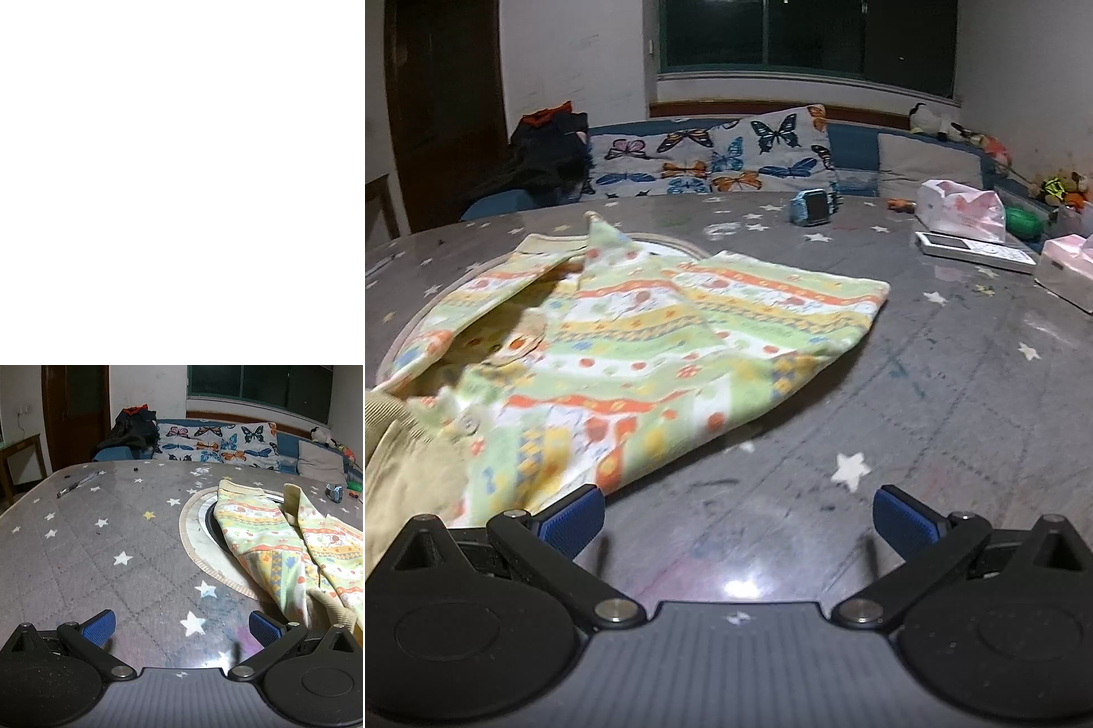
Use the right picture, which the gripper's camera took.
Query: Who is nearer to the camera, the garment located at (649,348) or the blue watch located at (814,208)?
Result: The garment
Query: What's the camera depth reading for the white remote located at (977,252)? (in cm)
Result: Approx. 40.5 centimeters
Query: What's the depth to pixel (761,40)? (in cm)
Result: Approx. 214.8 centimeters
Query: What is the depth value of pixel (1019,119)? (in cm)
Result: Approx. 167.0 centimeters
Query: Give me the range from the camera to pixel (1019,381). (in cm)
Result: Approx. 24.1 centimeters
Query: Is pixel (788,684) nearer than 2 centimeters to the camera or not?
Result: No
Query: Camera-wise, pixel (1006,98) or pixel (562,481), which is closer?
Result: Pixel (562,481)
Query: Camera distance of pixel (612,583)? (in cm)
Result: Approx. 14.5 centimeters
